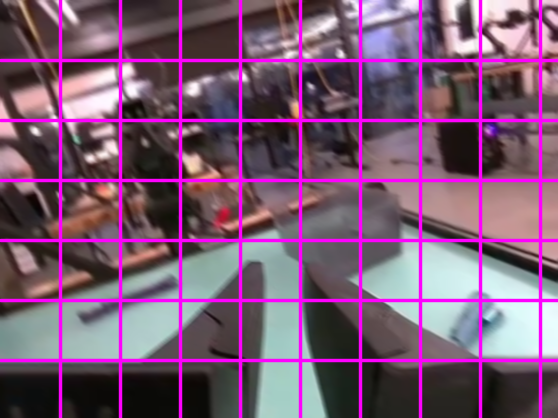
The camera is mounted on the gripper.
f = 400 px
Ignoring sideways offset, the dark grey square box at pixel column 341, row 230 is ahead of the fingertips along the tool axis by 37.2 centimetres.
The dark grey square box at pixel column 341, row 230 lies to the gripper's right.
